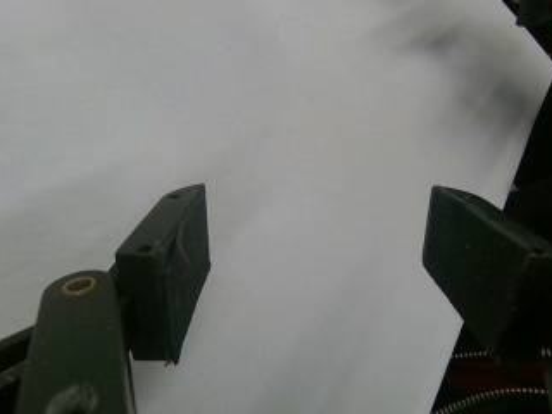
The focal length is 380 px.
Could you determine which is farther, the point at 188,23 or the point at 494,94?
the point at 494,94

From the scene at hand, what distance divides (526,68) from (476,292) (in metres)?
0.442

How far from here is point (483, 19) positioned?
406 millimetres

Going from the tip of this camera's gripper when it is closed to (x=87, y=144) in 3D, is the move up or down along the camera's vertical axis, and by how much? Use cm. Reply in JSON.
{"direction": "up", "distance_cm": 2.7}

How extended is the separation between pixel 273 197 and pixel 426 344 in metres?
0.109

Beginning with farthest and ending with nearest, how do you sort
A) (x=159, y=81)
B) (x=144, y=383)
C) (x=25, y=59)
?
(x=159, y=81) > (x=25, y=59) > (x=144, y=383)

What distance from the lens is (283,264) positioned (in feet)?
0.553

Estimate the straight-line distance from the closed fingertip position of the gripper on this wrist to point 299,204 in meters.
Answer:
0.075

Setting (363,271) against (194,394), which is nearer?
(194,394)

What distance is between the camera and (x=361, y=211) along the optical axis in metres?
0.205

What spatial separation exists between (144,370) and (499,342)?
10.7 centimetres

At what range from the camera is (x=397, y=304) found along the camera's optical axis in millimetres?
192

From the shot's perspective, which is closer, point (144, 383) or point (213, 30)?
point (144, 383)

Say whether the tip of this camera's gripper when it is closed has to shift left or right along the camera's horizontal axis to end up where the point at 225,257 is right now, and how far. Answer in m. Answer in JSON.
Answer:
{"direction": "left", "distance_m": 0.032}

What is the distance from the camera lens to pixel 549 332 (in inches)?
2.77

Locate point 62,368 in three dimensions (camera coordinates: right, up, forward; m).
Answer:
(-0.028, -0.022, 0.050)

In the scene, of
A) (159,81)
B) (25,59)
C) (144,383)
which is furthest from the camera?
(159,81)

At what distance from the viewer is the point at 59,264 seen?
0.414 feet

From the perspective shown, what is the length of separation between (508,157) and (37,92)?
0.335 m

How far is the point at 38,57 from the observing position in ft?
0.494

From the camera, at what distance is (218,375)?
0.137 metres

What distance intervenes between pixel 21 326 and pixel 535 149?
17.56 inches

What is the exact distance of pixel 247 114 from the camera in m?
0.192

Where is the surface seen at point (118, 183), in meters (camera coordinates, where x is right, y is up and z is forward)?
(-0.062, 0.009, 0.147)

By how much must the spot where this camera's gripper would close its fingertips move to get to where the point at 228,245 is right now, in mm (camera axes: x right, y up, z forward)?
(-31, -14, 48)

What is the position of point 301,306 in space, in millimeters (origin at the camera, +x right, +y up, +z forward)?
(11, -44, 164)

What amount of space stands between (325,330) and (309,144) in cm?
9.8
